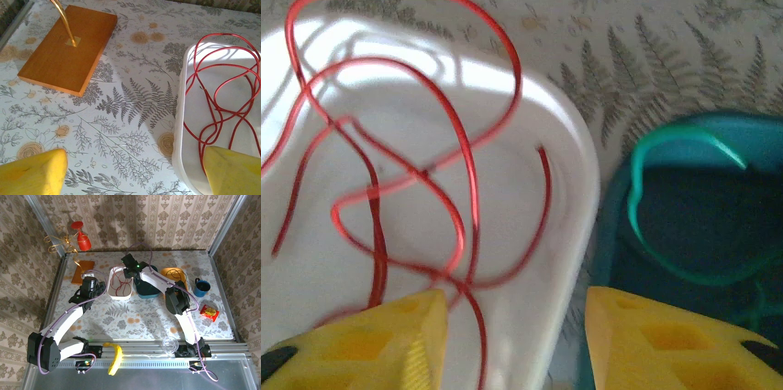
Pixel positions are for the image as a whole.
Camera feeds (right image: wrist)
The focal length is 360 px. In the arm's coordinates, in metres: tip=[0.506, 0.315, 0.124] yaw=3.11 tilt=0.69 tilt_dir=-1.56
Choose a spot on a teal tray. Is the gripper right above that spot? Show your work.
Teal tray: at (766, 139)
Spot straight below the gripper: (520, 284)
Gap right in the picture ≈ 0.103 m
Gap up in the picture ≈ 0.058 m
Picture right, in the arm's axes = (cos(yaw), sin(yaw)) = (cos(3.11), sin(3.11)) = (-1.000, 0.032)
Picture up, in the arm's axes = (-sin(yaw), cos(yaw)) = (-0.032, -1.000)
Move = gap right * picture right + gap up * picture up = 0.103 * (-1.000, 0.032) + 0.058 * (-0.032, -1.000) = (-0.105, -0.055) m
New position = tip + move = (0.506, 0.315) + (-0.105, -0.055) = (0.401, 0.260) m
Length of the move = sqrt((-0.105)^2 + (-0.055)^2) = 0.119 m
Lined up (within 0.02 m)? 0.119 >= 0.02, so no
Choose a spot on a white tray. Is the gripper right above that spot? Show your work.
White tray: at (580, 158)
Spot straight below the gripper: (520, 284)
Gap right in the picture ≈ 0.024 m
Gap up in the picture ≈ 0.050 m
Picture right, in the arm's axes = (cos(yaw), sin(yaw)) = (cos(3.11), sin(3.11)) = (-1.000, 0.032)
Picture up, in the arm's axes = (-sin(yaw), cos(yaw)) = (-0.032, -1.000)
Move = gap right * picture right + gap up * picture up = 0.024 * (-1.000, 0.032) + 0.050 * (-0.032, -1.000) = (-0.026, -0.049) m
New position = tip + move = (0.506, 0.315) + (-0.026, -0.049) = (0.480, 0.266) m
Length of the move = sqrt((-0.026)^2 + (-0.049)^2) = 0.055 m
Lined up (within 0.02 m)? 0.055 >= 0.02, so no
